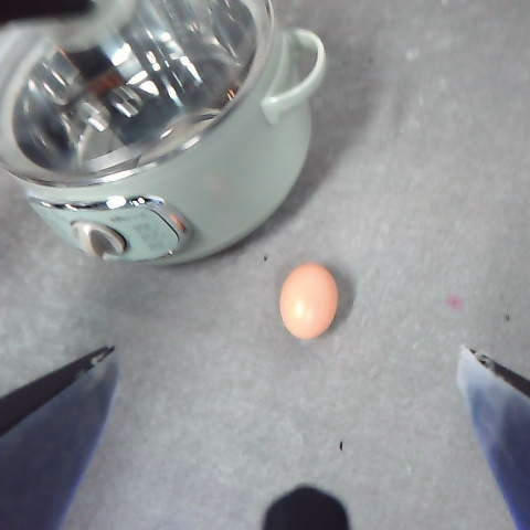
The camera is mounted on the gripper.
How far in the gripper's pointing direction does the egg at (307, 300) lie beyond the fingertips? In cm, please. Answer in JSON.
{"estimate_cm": 21}
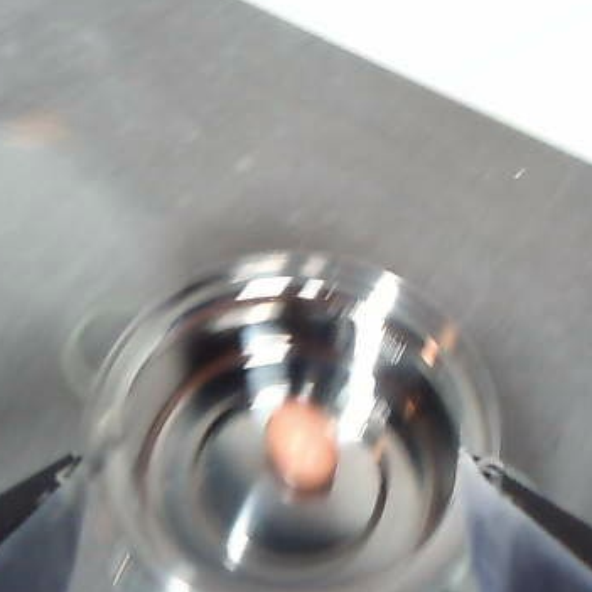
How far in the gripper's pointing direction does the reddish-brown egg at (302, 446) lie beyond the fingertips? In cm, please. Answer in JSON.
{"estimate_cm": 32}
